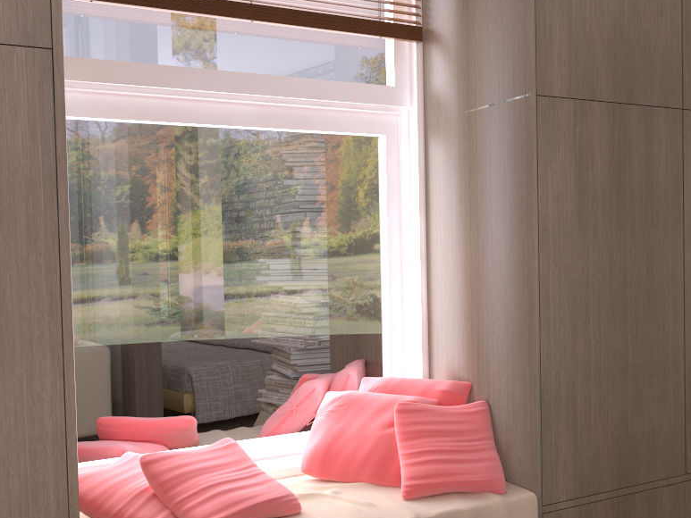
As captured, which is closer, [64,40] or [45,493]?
[45,493]

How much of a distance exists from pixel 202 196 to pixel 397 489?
119 cm

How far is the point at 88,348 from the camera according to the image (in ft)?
8.43

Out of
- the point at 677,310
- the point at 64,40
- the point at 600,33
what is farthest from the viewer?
the point at 677,310

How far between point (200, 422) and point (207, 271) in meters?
0.53

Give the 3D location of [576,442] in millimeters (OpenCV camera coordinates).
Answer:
(762, 607, 2607)

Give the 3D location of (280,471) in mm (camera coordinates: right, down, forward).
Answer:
(-229, 744, 2755)

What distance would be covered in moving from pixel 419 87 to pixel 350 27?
0.36 metres

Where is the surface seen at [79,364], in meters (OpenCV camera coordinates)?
(-0.86, 0.34, 2.56)

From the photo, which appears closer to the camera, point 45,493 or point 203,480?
point 45,493

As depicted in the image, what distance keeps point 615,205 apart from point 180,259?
4.89 ft

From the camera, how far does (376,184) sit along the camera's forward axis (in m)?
3.09

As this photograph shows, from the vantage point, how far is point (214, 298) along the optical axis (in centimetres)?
277

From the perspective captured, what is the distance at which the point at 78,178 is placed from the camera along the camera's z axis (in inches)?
101

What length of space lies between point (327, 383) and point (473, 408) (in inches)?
22.9

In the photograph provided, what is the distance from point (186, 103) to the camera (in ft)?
8.89

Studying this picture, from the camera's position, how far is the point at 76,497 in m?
1.86

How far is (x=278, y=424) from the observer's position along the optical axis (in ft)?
9.46

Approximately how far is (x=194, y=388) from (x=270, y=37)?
4.13 ft

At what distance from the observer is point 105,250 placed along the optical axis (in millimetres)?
2599

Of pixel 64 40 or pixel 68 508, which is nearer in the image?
pixel 68 508

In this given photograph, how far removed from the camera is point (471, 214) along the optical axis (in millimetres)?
2797

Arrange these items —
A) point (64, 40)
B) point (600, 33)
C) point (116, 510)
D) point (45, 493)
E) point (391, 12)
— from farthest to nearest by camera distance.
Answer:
1. point (391, 12)
2. point (600, 33)
3. point (64, 40)
4. point (116, 510)
5. point (45, 493)
